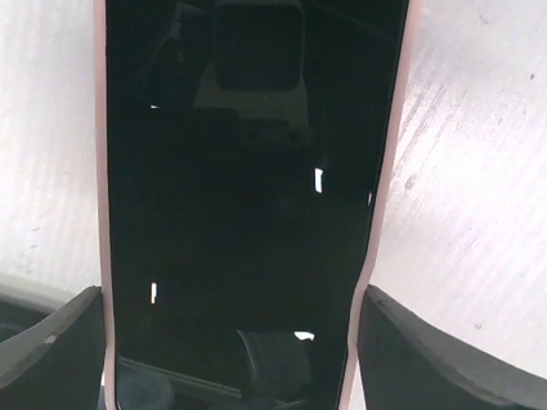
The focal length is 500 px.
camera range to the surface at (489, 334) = 0.199 meters
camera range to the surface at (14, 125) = 0.169 meters
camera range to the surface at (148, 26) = 0.120 meters
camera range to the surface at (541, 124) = 0.171 meters
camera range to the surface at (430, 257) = 0.188 meters
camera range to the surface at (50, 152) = 0.172 meters
